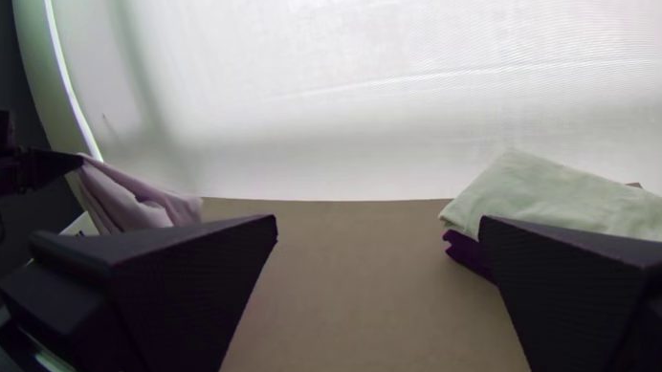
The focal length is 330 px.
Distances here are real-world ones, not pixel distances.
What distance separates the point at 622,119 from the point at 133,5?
3.706ft

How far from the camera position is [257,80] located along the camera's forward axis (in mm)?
638

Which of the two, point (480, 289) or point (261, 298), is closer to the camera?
point (480, 289)

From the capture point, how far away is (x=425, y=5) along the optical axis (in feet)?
1.481

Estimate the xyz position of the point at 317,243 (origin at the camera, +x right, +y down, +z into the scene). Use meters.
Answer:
(-0.025, 0.100, 0.569)

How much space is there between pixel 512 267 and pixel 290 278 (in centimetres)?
46.2

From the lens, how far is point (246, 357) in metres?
0.397

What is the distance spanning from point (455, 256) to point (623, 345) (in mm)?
425

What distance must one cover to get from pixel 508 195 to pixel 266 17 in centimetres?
51.3

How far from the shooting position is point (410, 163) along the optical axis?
62.8 centimetres

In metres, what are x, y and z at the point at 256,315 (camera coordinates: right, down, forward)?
(-0.115, 0.195, 0.460)

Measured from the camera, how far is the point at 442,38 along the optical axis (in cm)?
47.4

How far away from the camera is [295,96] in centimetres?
63.0

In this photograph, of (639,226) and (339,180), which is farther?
(339,180)

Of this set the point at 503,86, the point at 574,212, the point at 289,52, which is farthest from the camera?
the point at 289,52

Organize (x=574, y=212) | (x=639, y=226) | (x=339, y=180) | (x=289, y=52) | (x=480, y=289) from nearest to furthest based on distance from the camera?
(x=639, y=226) → (x=574, y=212) → (x=480, y=289) → (x=289, y=52) → (x=339, y=180)

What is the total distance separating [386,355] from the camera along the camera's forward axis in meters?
0.354

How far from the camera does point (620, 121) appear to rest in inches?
16.78

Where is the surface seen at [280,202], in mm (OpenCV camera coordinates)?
(-109, 36, 711)

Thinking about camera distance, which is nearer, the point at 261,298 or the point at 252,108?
the point at 261,298

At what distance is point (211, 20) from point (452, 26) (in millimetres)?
478

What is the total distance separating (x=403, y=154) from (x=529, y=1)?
0.367 metres

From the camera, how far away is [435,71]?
51.0 centimetres
